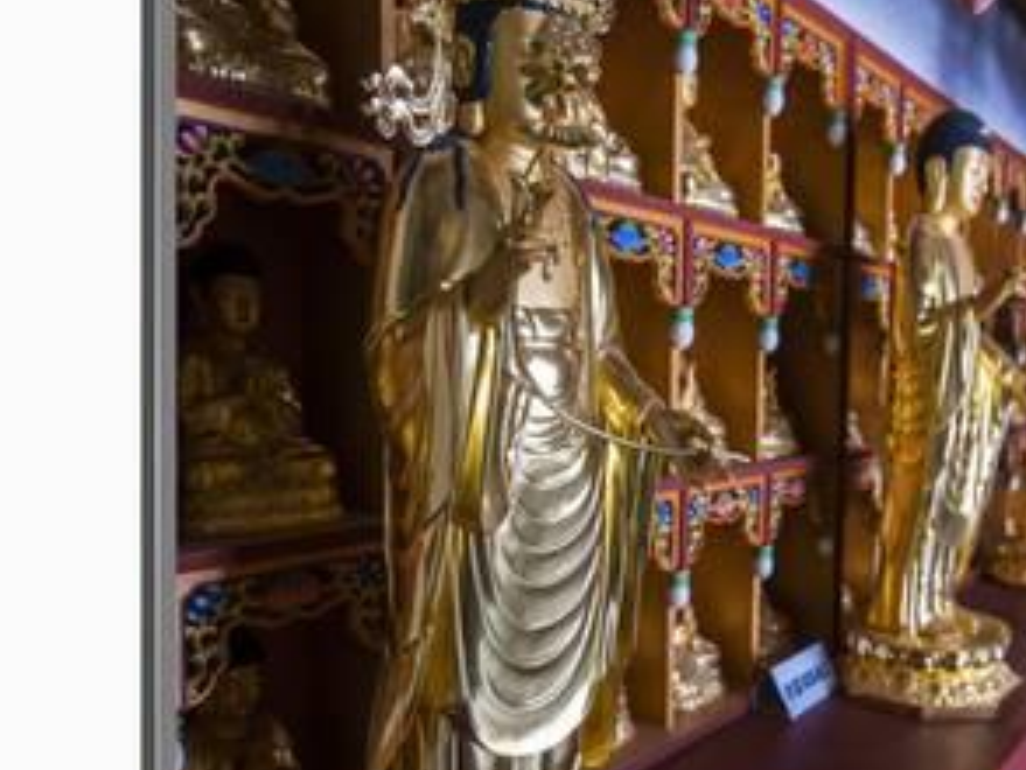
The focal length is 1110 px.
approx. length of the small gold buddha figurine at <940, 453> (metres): 1.1
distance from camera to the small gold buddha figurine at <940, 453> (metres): 2.0
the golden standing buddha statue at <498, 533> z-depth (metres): 1.0
